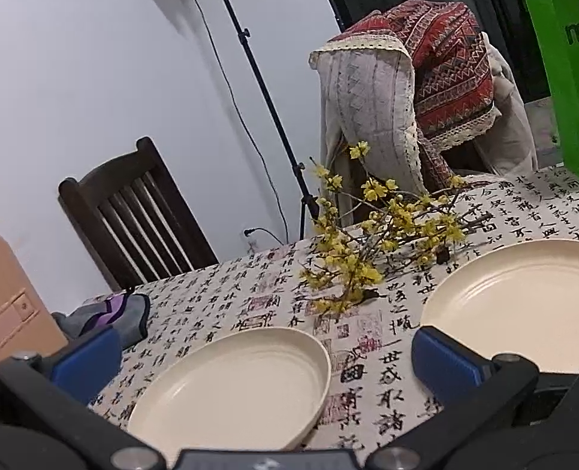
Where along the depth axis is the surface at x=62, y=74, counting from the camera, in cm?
96.8 centimeters
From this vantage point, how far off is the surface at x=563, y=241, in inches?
15.2 inches
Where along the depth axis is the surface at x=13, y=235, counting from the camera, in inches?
28.9 inches
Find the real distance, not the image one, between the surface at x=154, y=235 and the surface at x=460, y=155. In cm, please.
85.5 centimeters
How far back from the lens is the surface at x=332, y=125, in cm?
123.6 centimeters
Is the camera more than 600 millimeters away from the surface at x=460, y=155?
yes
